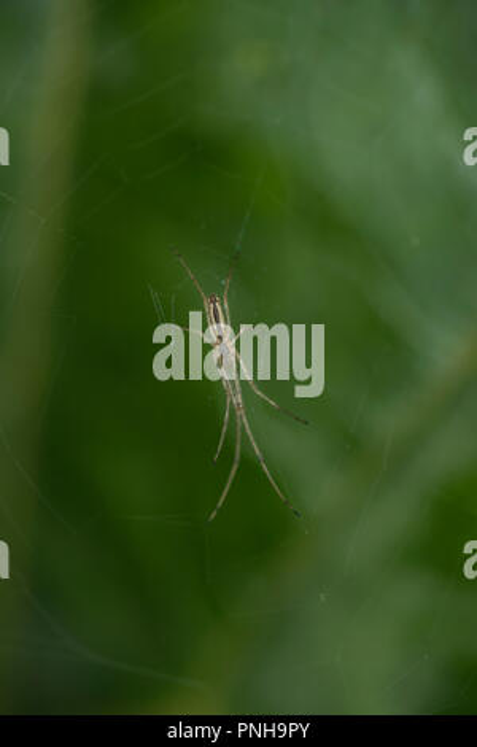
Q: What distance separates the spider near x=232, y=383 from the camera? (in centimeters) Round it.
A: Approx. 12 cm.
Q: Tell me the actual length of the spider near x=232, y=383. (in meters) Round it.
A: Approx. 0.03 m.
